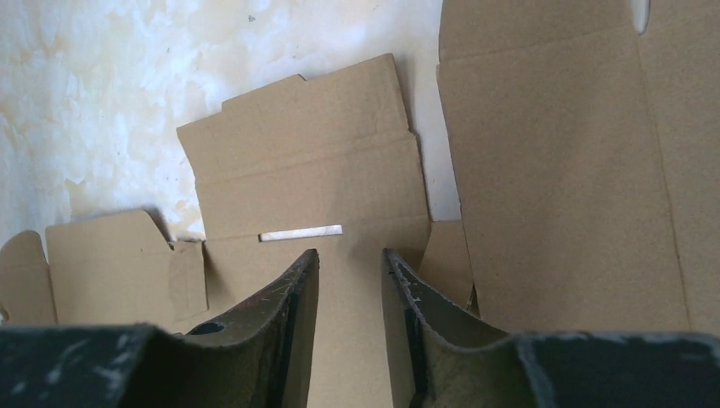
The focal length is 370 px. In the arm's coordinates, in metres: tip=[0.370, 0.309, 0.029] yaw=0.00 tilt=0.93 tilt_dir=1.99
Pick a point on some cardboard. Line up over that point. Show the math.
Cardboard: at (581, 101)
Where the gripper would land: (363, 252)
Error right in the image ≈ 0.080 m
Error up in the image ≈ 0.055 m
Image right, in the arm's axes = (cos(yaw), sin(yaw)) = (cos(0.00), sin(0.00)) = (1.000, 0.000)
Image up, in the arm's axes = (-sin(yaw), cos(yaw)) = (0.000, 1.000)
Move = error right · image right + error up · image up = 0.080 · (1.000, 0.000) + 0.055 · (0.000, 1.000) = (0.080, 0.055) m
New position = tip + move = (0.370, 0.309) + (0.080, 0.055) = (0.450, 0.364) m
Distance to move = √(0.080² + 0.055²) = 0.097 m
Already lined up (within 0.02 m)? 0.097 ≥ 0.02, so no
